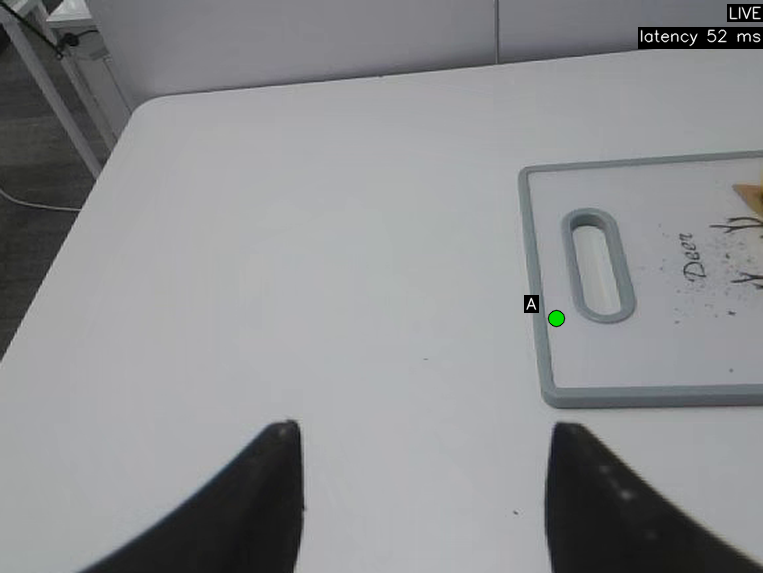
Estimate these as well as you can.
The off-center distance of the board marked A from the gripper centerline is 9 centimetres to the right.
